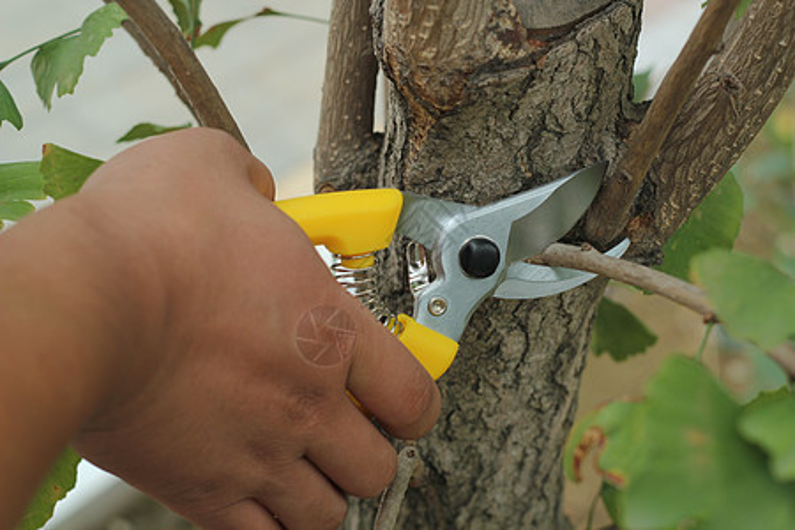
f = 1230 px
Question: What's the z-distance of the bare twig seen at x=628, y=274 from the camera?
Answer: About 430 mm.

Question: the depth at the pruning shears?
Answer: About 467 mm.

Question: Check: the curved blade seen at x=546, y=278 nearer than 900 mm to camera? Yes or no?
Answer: Yes.

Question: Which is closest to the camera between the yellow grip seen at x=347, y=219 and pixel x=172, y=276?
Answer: Pixel x=172, y=276.

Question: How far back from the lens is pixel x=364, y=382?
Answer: About 432 mm.

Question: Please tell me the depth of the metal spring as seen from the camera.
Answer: About 471 mm.

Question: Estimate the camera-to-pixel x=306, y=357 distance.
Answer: About 406 mm.

